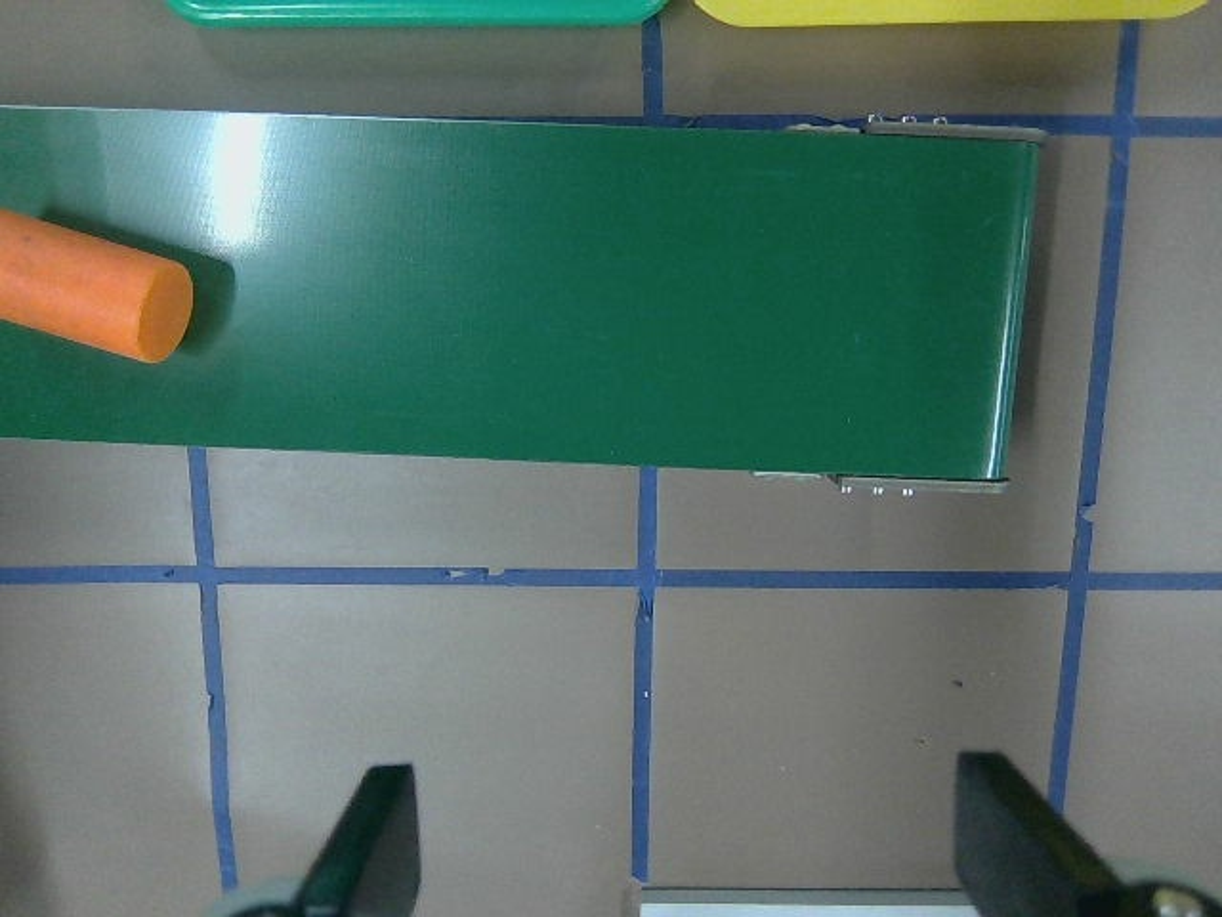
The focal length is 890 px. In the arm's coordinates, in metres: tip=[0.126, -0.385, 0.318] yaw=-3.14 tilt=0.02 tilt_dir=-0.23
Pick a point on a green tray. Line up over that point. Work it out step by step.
Green tray: pixel (760, 300)
Where the gripper would land: (650, 501)
Gap right in the picture: about 0.049 m
Gap up in the picture: about 0.101 m
Picture right, in the arm's axes = (cos(yaw), sin(yaw)) = (cos(-3.14), sin(-3.14)) = (-1.000, -0.002)
Picture up, in the arm's axes = (-sin(yaw), cos(yaw)) = (0.002, -1.000)
Move = gap right * picture right + gap up * picture up = 0.049 * (-1.000, -0.002) + 0.101 * (0.002, -1.000) = (-0.049, -0.101) m
Goal = tip + move = (0.126, -0.385) + (-0.049, -0.101) = (0.077, -0.486) m
Length of the move = sqrt((-0.049)^2 + (-0.101)^2) = 0.112 m
Lined up before moving (within 0.02 m)? 0.112 >= 0.02, so no
